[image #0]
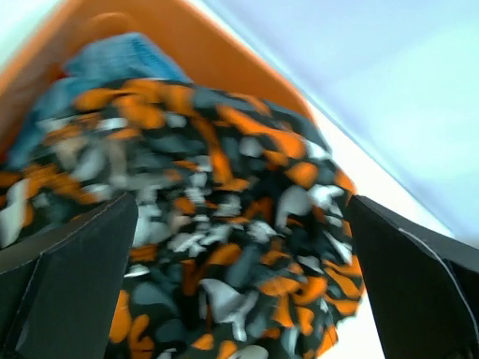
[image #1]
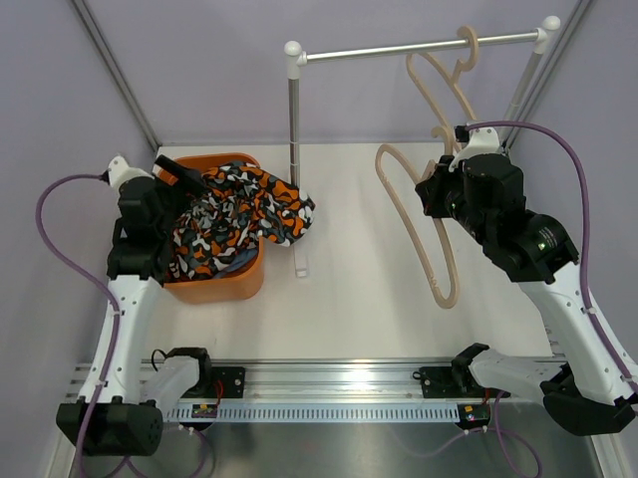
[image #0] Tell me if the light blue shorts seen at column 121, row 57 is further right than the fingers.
No

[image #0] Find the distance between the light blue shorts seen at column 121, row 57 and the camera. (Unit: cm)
32.8

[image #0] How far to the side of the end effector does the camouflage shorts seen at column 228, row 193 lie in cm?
left by 1.5

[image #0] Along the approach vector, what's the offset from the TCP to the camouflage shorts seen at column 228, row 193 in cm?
9.2

